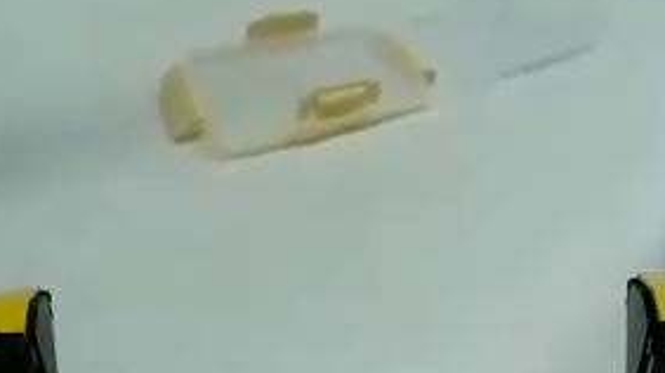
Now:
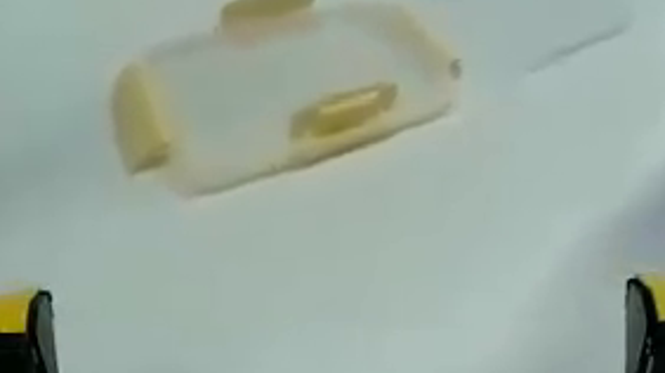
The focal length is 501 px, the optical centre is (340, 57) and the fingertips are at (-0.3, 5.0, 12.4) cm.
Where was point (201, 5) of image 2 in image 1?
[227, 22]
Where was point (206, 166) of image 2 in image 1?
[233, 139]
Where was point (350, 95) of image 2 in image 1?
[343, 88]
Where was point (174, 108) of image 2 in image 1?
[209, 96]
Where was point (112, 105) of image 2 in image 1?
[158, 92]
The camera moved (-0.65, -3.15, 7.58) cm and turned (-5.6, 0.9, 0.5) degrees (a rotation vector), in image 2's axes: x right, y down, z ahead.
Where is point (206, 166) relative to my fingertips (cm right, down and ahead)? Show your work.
In image 1: (233, 139)
Lens distortion: small
With the camera's turn undone = (233, 139) rotated by (5.6, -0.9, -0.5) degrees = (226, 91)
Parallax in y = 91 - 166 = -75 px
Pixels from centre = 91 - 57 = 34 px
Depth = (focal length × move down - pixels from centre × move ahead) / parallax = (501 × (-3.15) - 34 × 7.58) / (-75) = (-1578.15 - 257.72) / (-75) = -1835.87 / (-75) = 24.5 cm
Right of the camera ≈ -6.8 cm
Down from the camera ≈ 5.6 cm
Offset = (right, down, depth) - fingertips = (-6.8, 5.6, 24.5) - (-0.3, 5.0, 12.4) = (-6.5, 0.6, 12.1) cm
Between the fingers? no
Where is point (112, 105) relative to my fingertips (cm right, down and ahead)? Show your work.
In image 1: (158, 92)
Lens distortion: significant, but it mostly cancels in the depth
With the camera's turn undone = (158, 92) rotated by (5.6, -0.9, -0.5) degrees = (150, 45)
Parallax in y = 45 - 105 = -60 px
Pixels from centre = 45 - 57 = -12 px
Depth = (focal length × move down - pixels from centre × move ahead) / parallax = (501 × (-3.15) - (-12) × 7.58) / (-60) = (-1578.15 - (-90.96)) / (-60) = -1487.19 / (-60) = 24.8 cm
Right of the camera ≈ -12.3 cm
Down from the camera ≈ 2.6 cm
Offset = (right, down, depth) - fingertips = (-12.3, 2.6, 24.8) - (-0.3, 5.0, 12.4) = (-12.0, -2.4, 12.4) cm
Between the fingers? no
